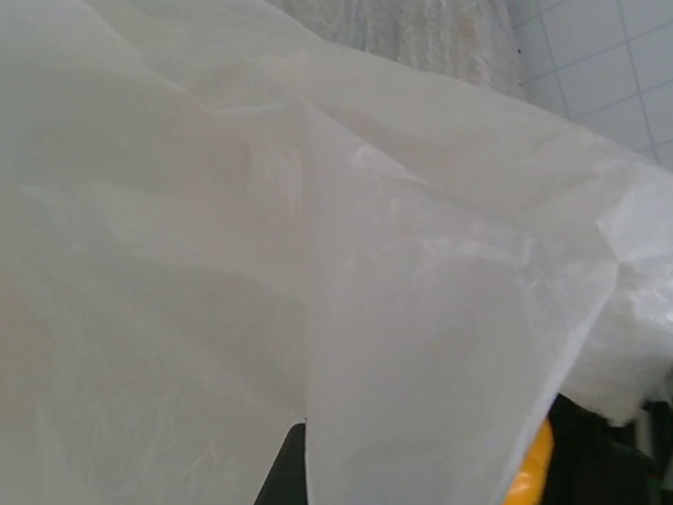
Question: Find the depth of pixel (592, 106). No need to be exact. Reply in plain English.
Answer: From where the picture was taken, pixel (592, 106) is about 30 inches away.

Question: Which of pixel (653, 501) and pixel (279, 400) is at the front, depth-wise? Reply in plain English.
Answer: In the comparison between pixel (653, 501) and pixel (279, 400), the closer to the camera is pixel (653, 501).

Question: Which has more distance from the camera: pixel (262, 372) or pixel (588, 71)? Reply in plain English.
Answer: Given pixel (588, 71) and pixel (262, 372), the farther one from the lens is pixel (588, 71).

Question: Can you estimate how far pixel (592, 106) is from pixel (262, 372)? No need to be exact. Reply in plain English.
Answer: Going straight from pixel (262, 372) to pixel (592, 106) covers 26 inches.

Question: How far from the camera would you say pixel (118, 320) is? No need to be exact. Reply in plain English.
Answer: Seen from the camera, pixel (118, 320) lies at a depth of 10 inches.

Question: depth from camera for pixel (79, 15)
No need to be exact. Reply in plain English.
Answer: Relative to the camera, pixel (79, 15) sits at a depth of 10 inches.

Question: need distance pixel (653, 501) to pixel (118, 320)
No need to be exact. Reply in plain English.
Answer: In the real scene, pixel (653, 501) and pixel (118, 320) are separated by 9 inches, point to point.

